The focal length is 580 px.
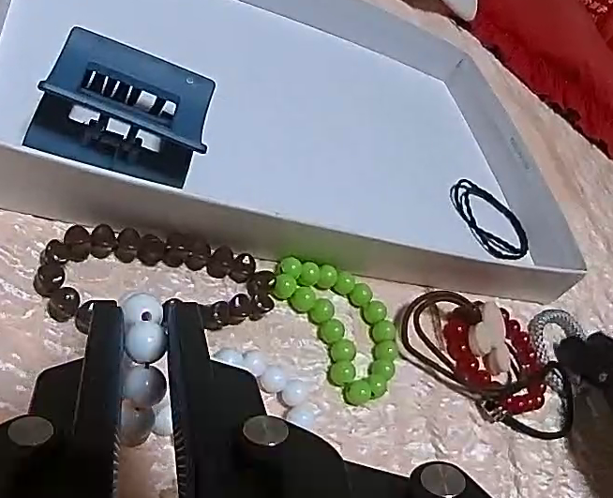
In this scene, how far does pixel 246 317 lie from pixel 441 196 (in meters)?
0.170

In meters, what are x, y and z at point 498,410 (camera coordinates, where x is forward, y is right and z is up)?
(0.254, 0.093, -0.075)

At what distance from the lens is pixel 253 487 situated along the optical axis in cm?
7.3

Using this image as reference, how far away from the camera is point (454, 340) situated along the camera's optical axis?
0.260 metres

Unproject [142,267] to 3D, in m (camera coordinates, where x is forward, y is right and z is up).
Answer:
(0.196, -0.057, -0.007)

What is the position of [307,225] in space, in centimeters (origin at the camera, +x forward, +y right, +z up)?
(21.0, 0.1, 0.8)

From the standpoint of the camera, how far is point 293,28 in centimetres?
36.0

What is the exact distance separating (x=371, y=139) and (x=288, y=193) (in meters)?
0.089

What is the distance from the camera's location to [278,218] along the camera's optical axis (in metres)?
0.203

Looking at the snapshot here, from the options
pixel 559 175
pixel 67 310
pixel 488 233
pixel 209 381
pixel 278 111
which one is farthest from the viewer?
pixel 559 175

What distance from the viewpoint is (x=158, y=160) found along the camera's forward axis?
0.212 meters

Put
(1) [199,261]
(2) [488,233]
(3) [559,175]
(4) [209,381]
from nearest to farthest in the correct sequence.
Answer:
1. (4) [209,381]
2. (1) [199,261]
3. (2) [488,233]
4. (3) [559,175]

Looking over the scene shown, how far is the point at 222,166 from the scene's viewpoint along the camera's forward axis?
0.246 meters

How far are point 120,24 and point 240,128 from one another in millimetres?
84

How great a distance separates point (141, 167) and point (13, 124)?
0.175 ft

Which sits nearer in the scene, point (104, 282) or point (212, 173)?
point (104, 282)

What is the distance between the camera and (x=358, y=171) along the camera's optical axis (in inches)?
11.87

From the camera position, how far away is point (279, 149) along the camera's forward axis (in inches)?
10.79

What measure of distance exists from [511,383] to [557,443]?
50 millimetres

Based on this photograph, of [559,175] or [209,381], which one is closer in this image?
[209,381]

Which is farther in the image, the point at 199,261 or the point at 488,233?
the point at 488,233

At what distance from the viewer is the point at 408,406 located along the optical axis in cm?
22.8

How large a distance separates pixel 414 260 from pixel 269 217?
0.256 feet
